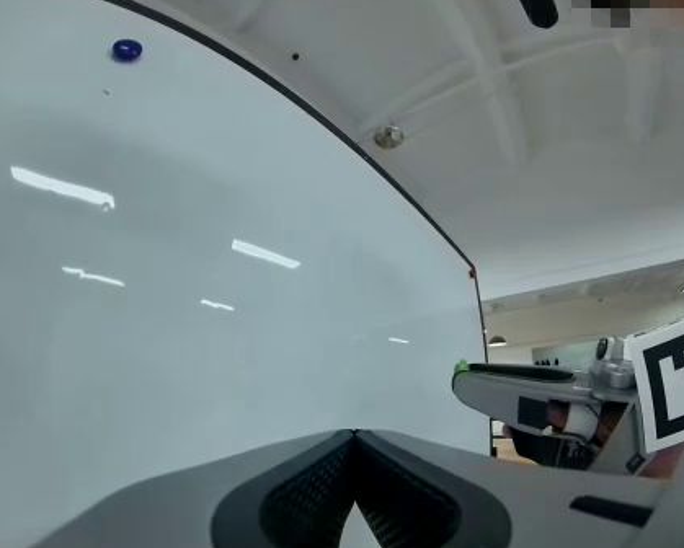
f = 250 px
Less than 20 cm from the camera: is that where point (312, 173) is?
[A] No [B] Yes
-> A
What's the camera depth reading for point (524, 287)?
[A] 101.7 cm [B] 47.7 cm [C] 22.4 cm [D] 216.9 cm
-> D
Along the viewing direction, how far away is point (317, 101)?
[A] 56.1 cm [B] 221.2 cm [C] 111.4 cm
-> B
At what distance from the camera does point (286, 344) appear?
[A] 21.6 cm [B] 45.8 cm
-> A
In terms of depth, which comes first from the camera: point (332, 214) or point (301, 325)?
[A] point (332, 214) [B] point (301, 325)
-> B
